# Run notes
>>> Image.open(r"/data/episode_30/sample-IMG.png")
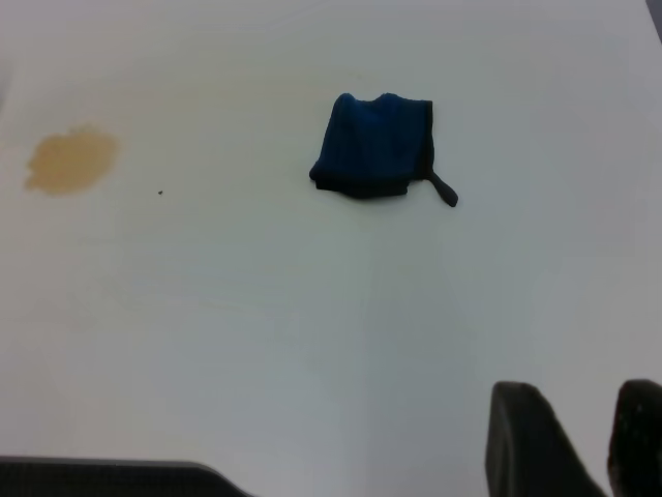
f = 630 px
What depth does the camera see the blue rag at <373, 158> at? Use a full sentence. From the lens, the blue rag at <373, 158> is about 0.590 meters away.
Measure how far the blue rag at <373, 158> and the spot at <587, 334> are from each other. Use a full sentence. The vector from the blue rag at <373, 158> to the spot at <587, 334> has a length of 0.239 meters.
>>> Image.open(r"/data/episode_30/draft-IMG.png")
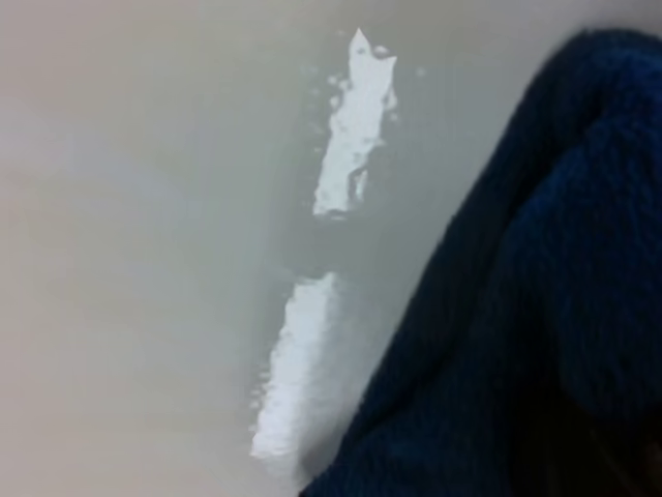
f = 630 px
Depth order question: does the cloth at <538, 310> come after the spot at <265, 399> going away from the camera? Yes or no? no
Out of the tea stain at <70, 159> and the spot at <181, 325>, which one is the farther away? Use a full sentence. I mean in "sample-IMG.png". For the tea stain at <70, 159> versus the spot at <181, 325>, the deeper object is the tea stain at <70, 159>.
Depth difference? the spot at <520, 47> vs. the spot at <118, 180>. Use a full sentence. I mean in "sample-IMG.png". The extra depth of the spot at <520, 47> over the spot at <118, 180> is 0.097 meters.
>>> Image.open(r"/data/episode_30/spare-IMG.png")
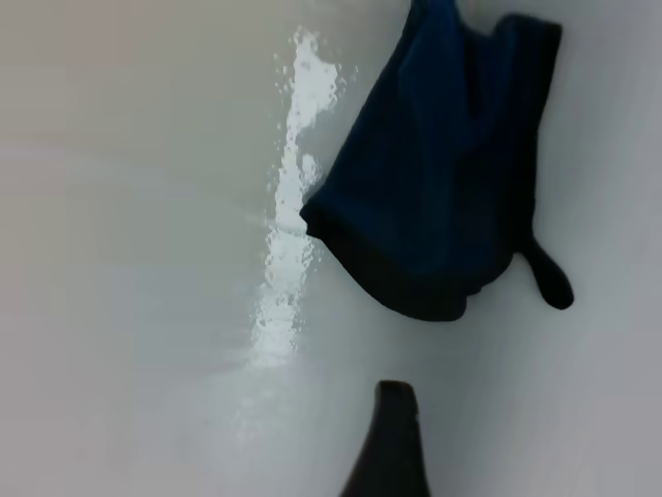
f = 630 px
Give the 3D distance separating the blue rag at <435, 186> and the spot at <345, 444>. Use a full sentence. In the real scene, the blue rag at <435, 186> and the spot at <345, 444> are separated by 0.148 meters, point to point.
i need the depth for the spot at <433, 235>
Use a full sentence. The camera sees the spot at <433, 235> at a depth of 0.285 meters.
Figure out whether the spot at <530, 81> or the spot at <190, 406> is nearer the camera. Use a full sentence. For the spot at <190, 406> versus the spot at <530, 81>, closer to the camera is the spot at <530, 81>.
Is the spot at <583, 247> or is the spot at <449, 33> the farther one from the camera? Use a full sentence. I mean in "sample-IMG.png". Of the spot at <583, 247> and the spot at <449, 33>, the one farther from the camera is the spot at <449, 33>.
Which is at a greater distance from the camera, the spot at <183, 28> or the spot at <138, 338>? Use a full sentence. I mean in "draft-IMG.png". As for the spot at <183, 28> and the spot at <138, 338>, the farther away is the spot at <138, 338>.
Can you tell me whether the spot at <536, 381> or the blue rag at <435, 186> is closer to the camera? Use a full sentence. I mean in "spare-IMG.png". The spot at <536, 381> and the blue rag at <435, 186> differ in depth, and the closer of them is the blue rag at <435, 186>.
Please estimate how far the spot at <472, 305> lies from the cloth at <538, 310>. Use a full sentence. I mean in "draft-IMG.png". Between the spot at <472, 305> and the cloth at <538, 310>, the distance is 0.013 meters.
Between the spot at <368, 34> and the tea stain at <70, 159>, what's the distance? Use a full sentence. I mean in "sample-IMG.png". The real-world distance between the spot at <368, 34> and the tea stain at <70, 159> is approximately 0.344 meters.
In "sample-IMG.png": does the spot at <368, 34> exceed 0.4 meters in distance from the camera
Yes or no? yes
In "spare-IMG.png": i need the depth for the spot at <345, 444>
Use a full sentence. From where the picture was taken, the spot at <345, 444> is about 0.336 meters away.
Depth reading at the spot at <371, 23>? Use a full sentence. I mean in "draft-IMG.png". Relative to the camera, the spot at <371, 23> sits at a depth of 0.108 meters.
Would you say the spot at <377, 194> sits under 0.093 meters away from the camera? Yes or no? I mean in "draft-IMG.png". no
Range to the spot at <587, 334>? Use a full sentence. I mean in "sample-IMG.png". The spot at <587, 334> has a depth from the camera of 0.509 meters.
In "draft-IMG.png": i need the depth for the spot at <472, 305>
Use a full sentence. The distance between the lens and the spot at <472, 305> is 0.120 meters.
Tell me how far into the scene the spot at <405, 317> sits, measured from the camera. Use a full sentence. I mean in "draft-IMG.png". From where the picture was taken, the spot at <405, 317> is about 0.126 meters away.
